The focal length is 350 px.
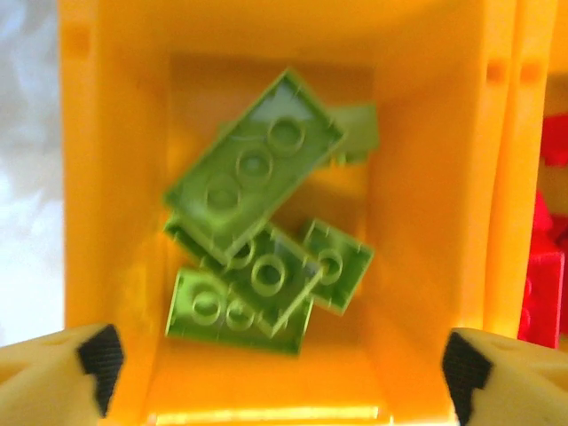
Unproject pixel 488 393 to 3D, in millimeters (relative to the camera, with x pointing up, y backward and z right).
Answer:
(-39, -75, 46)

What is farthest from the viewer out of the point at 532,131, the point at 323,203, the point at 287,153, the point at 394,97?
the point at 323,203

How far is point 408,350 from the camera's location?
13.2 cm

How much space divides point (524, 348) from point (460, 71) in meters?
0.08

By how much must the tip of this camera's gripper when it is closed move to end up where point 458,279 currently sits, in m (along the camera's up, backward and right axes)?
(0.015, -0.011, 0.054)

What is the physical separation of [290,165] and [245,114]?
0.02m

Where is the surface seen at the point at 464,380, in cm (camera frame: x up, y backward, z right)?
(-4.0, -8.4, 4.6)

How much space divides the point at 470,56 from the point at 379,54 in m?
0.06

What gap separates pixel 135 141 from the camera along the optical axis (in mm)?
115

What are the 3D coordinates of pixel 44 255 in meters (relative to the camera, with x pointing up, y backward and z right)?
(-0.019, -0.164, -0.111)

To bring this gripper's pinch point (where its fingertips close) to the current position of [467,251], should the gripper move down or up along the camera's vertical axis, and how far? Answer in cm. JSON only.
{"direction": "up", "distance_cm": 2.4}

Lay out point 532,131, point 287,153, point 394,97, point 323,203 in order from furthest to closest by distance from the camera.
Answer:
1. point 323,203
2. point 394,97
3. point 287,153
4. point 532,131

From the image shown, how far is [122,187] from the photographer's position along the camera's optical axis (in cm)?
10.5

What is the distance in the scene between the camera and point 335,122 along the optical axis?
0.12 meters

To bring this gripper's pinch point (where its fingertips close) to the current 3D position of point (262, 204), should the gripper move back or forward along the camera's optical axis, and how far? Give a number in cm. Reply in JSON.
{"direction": "forward", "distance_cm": 3.1}

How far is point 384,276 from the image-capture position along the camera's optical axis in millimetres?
154

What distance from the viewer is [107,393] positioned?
0.09 metres

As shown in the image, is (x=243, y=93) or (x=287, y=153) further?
(x=243, y=93)

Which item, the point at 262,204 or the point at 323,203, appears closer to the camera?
the point at 262,204

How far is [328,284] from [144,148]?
94 millimetres

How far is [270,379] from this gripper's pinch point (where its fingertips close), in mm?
71

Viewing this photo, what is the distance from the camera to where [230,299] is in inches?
6.41

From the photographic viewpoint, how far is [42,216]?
0.531 ft

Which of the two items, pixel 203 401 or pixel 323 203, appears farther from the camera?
pixel 323 203

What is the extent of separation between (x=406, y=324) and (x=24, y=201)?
0.18 m

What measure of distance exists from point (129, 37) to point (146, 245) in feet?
0.23

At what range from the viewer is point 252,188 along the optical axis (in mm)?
125
